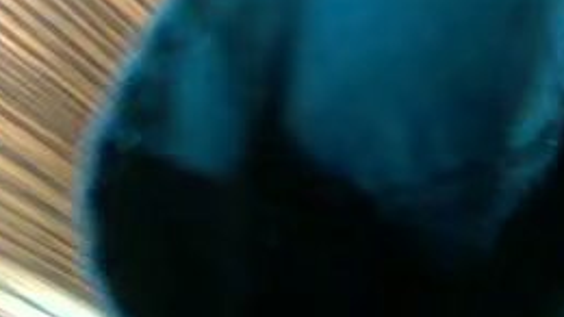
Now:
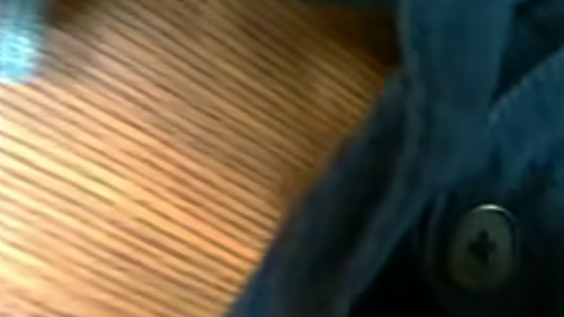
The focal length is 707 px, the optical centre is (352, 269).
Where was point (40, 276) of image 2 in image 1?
out of view
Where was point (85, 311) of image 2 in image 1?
out of view
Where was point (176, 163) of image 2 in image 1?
out of view
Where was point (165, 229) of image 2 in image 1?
out of view
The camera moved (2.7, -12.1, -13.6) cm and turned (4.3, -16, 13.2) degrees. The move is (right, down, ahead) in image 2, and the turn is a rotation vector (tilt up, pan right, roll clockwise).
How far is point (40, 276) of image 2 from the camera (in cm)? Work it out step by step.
Match in image 1: out of view, so can't triangulate
Estimated depth ≈ 14.7 cm
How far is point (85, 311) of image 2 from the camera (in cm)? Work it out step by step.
Match in image 1: out of view, so can't triangulate
Estimated depth ≈ 15.3 cm
